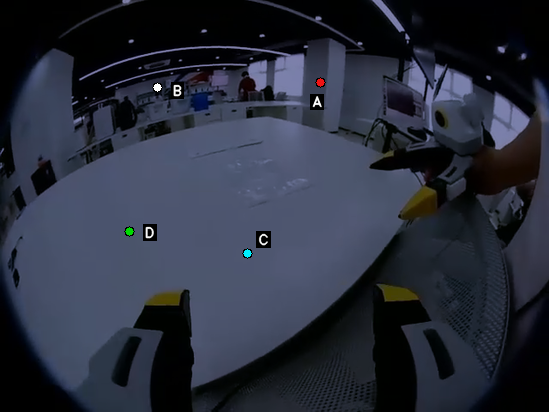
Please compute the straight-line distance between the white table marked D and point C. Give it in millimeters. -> 240
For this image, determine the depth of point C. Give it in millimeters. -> 250
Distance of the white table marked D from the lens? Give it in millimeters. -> 254
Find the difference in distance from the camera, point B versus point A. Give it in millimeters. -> 1101
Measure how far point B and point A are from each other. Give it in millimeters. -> 5898
